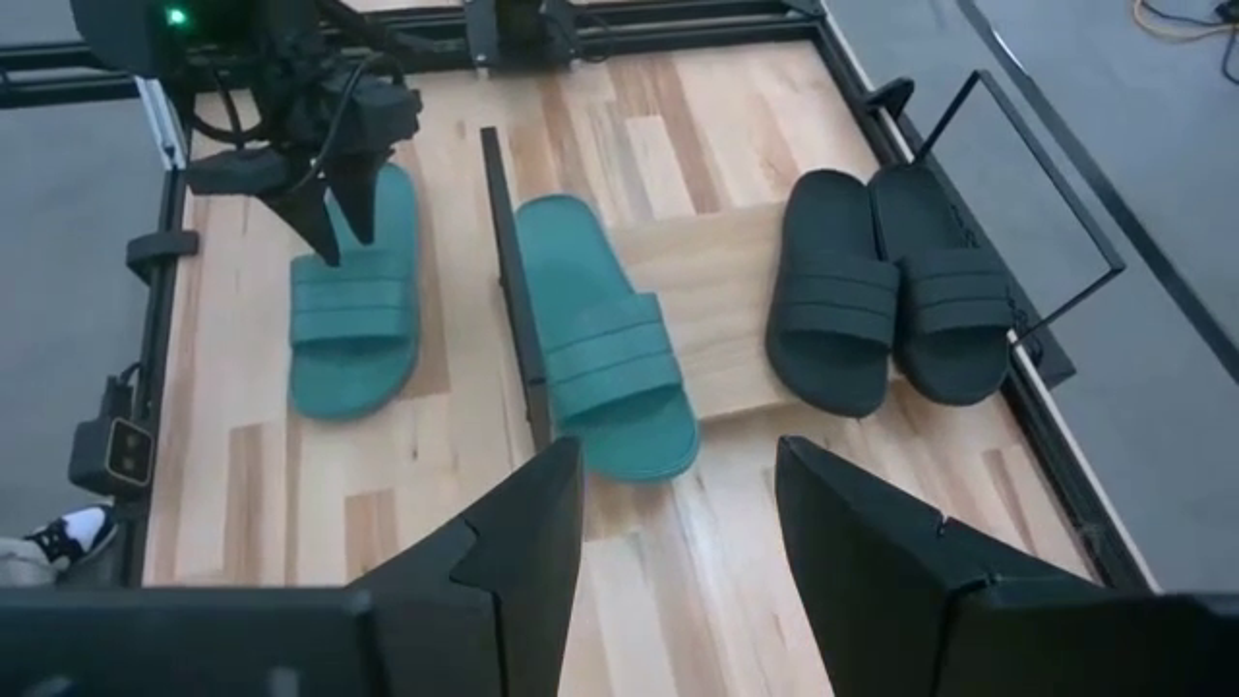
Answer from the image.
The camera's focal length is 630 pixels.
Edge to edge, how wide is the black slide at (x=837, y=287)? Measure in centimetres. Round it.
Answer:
9
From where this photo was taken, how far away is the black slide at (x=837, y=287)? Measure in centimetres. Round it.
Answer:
50
